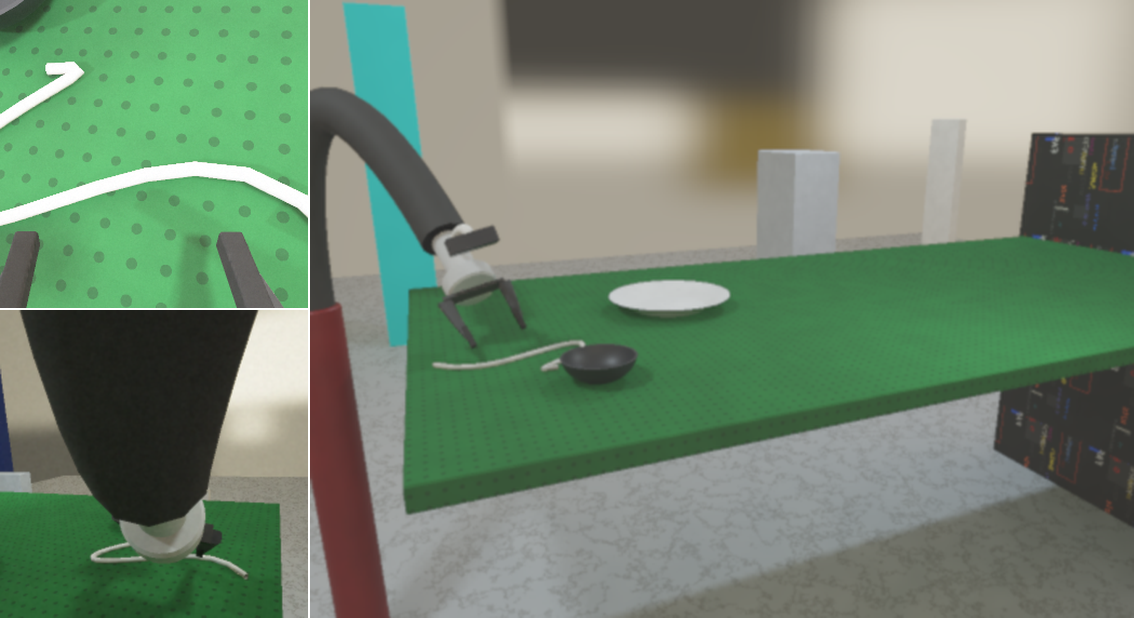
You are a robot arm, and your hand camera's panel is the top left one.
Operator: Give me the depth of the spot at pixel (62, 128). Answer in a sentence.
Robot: The camera is separated from the spot at pixel (62, 128) by 167 mm.
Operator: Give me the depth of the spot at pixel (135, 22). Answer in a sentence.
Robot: The camera is separated from the spot at pixel (135, 22) by 181 mm.
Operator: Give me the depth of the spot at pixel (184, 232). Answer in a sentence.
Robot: The camera is separated from the spot at pixel (184, 232) by 149 mm.
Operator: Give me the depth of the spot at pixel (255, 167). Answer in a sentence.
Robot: The camera is separated from the spot at pixel (255, 167) by 154 mm.
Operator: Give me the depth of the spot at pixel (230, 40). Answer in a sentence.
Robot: The camera is separated from the spot at pixel (230, 40) by 173 mm.
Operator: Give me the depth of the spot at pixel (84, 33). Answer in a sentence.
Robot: The camera is separated from the spot at pixel (84, 33) by 182 mm.
